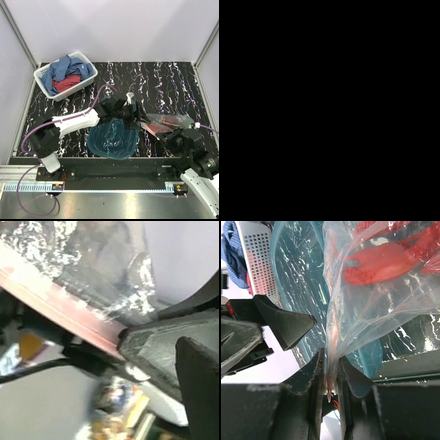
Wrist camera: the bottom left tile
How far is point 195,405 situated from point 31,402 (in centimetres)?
46.2

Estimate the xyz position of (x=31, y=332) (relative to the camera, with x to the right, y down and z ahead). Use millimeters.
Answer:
(-83, 1, 435)

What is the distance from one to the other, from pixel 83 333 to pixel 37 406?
421 mm

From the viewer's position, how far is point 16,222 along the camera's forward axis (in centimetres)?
17.0

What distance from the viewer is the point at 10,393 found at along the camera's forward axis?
0.50 m

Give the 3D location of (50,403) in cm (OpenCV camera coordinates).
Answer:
(-9.0, 10.9, 63.4)

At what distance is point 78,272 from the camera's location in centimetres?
19.3

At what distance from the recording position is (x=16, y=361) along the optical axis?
0.48 meters

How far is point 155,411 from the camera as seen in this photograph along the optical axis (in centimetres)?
55.2

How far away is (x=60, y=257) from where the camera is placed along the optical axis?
0.19 metres

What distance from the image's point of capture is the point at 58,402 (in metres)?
0.67

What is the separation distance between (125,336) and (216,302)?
0.09 m

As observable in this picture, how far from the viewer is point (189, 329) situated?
220 millimetres

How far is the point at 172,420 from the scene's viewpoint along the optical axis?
0.55 meters

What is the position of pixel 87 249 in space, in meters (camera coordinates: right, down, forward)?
(-0.011, -0.039, 0.198)

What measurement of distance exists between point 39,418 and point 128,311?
1.461 feet
